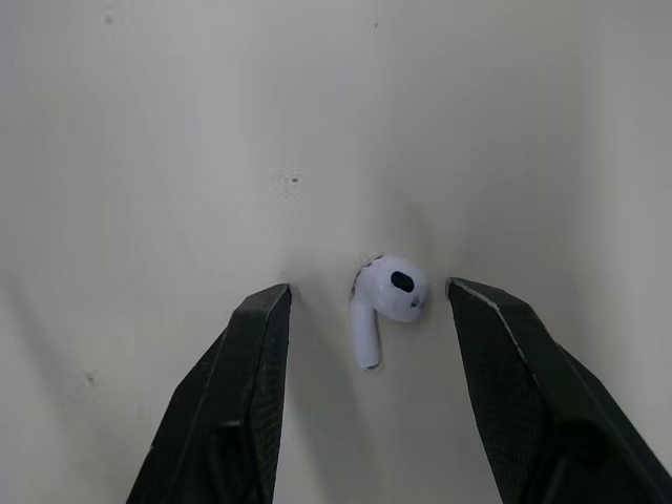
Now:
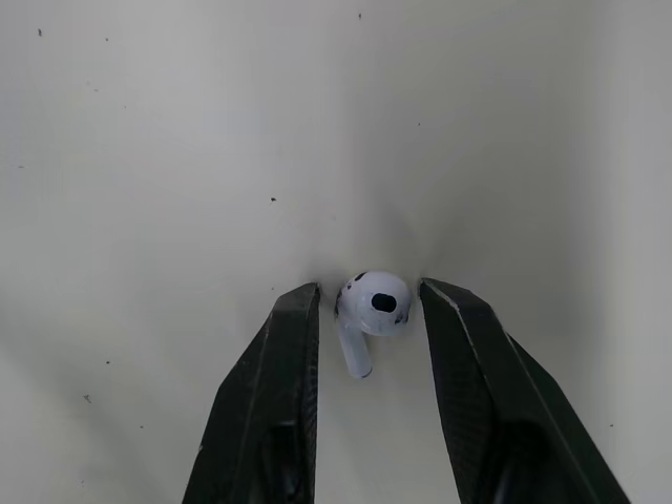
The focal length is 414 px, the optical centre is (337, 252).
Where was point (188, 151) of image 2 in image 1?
[222, 133]
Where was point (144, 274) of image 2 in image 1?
[164, 252]
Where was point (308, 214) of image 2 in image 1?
[329, 202]
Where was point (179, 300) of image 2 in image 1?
[193, 282]
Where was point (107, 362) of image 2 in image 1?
[113, 346]
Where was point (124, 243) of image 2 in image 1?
[149, 218]
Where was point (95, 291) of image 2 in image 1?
[113, 266]
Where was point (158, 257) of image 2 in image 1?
[179, 235]
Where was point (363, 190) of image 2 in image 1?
[384, 181]
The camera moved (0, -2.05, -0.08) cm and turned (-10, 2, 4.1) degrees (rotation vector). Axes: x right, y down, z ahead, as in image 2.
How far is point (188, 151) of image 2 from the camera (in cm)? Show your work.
Same point in image 1: (222, 133)
Lens distortion: small
Without the rotation = (222, 133) rotated by (10, -2, -4.1) degrees = (186, 58)
Shift in y = 58 − 151 = -93 px
Pixels from centre = 58 − 252 = -194 px
Depth = (focal length × move down − pixels from centre × move ahead) ÷ shift = (414 × (-2.05) − (-194) × (-0.08)) ÷ (-93) = (-848.7 − 15.52) ÷ (-93) = -864.22 ÷ (-93) = 9.3 cm
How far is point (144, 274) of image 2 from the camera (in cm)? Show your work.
Same point in image 1: (164, 252)
Lens distortion: small
Without the rotation = (164, 252) rotated by (10, -2, -4.1) degrees = (142, 192)
Shift in y = 192 − 274 = -82 px
Pixels from centre = 192 − 252 = -60 px
Depth = (focal length × move down − pixels from centre × move ahead) ÷ shift = (414 × (-2.05) − (-60) × (-0.08)) ÷ (-82) = (-848.7 − 4.8) ÷ (-82) = -853.5 ÷ (-82) = 10.4 cm
